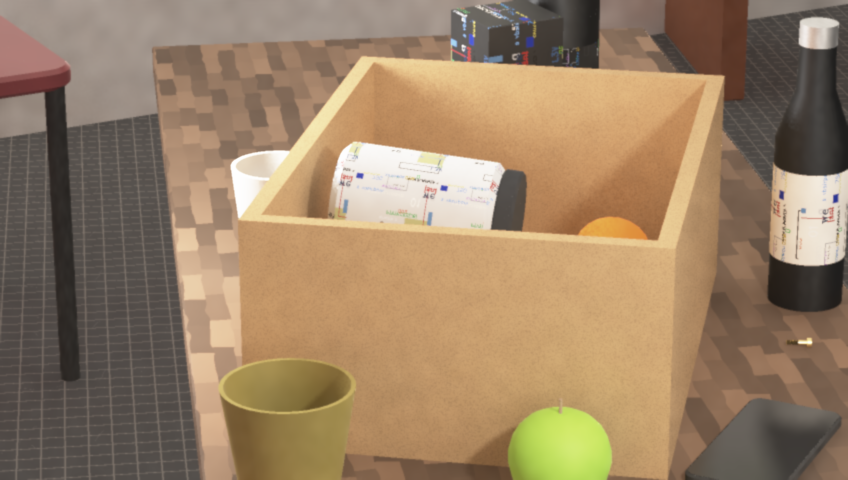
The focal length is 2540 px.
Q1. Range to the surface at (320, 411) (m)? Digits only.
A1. 1.65

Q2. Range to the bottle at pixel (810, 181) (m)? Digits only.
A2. 1.99

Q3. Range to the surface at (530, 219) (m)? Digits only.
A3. 2.12

